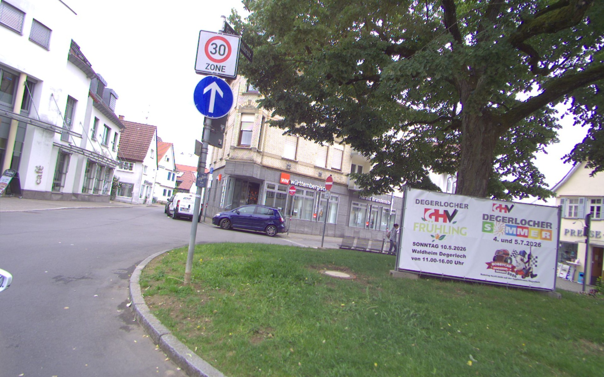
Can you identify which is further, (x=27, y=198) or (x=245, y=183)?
(x=245, y=183)

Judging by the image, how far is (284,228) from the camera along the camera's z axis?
1724 cm

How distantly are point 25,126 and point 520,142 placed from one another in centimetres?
2358

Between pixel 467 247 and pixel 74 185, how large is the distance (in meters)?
24.8

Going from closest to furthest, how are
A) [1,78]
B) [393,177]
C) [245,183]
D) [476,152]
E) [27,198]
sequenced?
1. [476,152]
2. [393,177]
3. [1,78]
4. [27,198]
5. [245,183]

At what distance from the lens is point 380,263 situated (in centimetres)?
838

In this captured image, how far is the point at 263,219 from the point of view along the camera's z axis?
670 inches

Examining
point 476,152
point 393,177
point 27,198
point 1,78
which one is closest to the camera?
point 476,152

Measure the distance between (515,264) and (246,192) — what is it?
20.3 metres

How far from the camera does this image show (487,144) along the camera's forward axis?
7.87 meters

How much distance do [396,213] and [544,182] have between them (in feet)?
56.9

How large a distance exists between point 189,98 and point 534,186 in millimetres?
11737

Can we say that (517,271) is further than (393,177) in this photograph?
No

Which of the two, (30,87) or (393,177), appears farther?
(30,87)

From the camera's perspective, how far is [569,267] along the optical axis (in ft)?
64.2

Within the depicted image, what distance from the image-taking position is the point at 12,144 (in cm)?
1593

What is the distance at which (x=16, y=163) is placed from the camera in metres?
16.9

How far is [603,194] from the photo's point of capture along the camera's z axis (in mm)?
18051

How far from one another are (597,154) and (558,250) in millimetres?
4895

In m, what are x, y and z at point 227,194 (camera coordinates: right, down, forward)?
(-5.08, -0.18, 20.92)

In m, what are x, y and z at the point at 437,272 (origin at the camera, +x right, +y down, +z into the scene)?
(2.96, 1.60, 6.85)

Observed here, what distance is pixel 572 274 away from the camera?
19.1 meters

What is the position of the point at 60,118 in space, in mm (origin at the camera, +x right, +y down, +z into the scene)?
(-14663, -4584, 18738)
